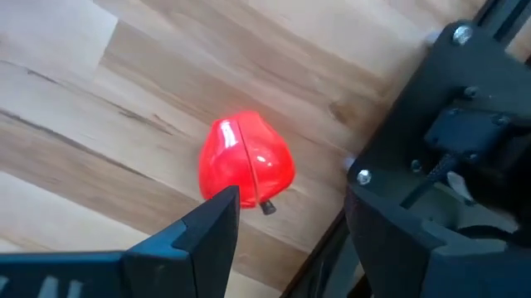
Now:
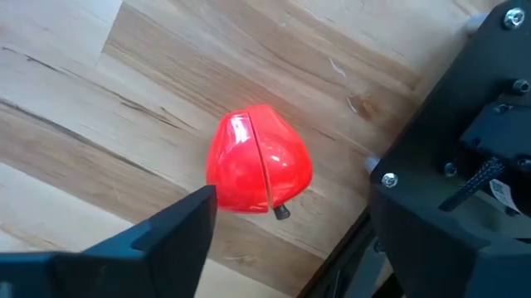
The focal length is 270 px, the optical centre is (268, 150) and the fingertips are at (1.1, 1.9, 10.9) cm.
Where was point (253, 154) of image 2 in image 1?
[241, 156]
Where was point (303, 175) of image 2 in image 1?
[286, 174]
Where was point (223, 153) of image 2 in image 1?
[214, 156]
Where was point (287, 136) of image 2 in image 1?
[272, 140]
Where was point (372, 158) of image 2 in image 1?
[348, 158]
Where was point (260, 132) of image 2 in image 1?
[247, 136]
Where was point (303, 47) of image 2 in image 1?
[285, 60]
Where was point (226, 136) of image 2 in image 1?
[216, 141]
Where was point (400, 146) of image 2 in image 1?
[373, 146]
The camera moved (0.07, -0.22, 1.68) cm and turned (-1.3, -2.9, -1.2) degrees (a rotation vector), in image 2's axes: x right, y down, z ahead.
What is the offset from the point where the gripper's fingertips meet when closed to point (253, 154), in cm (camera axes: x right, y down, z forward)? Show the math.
In image 1: (241, 156)
Lens distortion: small
Without the rotation = (241, 156) rotated by (1.3, 2.9, 1.2) degrees = (255, 149)
Parallax in y = 149 - 154 = -5 px, too small to triangulate
Depth ~ 13.1 cm
Right of the camera = (x - centre x) * depth / focal length = (253 - 268) * 13.1 / 270 = -0.7 cm
Down from the camera = (y - centre y) * depth / focal length = (154 - 150) * 13.1 / 270 = 0.2 cm
From the fingertips = (right, down, depth) - fingertips = (-0.7, 0.2, 13.1) - (1.1, 1.9, 10.9) = (-1.8, -1.7, 2.2) cm
Would closing now pinch that exact spot? no
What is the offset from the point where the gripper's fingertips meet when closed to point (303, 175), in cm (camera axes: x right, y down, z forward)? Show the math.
In image 1: (286, 174)
Lens distortion: small
Without the rotation = (286, 174) rotated by (1.3, 2.9, 1.2) degrees = (299, 168)
Parallax in y = 168 - 175 = -7 px, too small to triangulate
Depth ~ 13.8 cm
Right of the camera = (x - centre x) * depth / focal length = (303 - 268) * 13.8 / 270 = 1.8 cm
Down from the camera = (y - centre y) * depth / focal length = (175 - 150) * 13.8 / 270 = 1.3 cm
From the fingertips = (right, down, depth) - fingertips = (1.8, 1.3, 13.8) - (1.1, 1.9, 10.9) = (0.7, -0.6, 2.9) cm
Would closing now pinch that exact spot? no
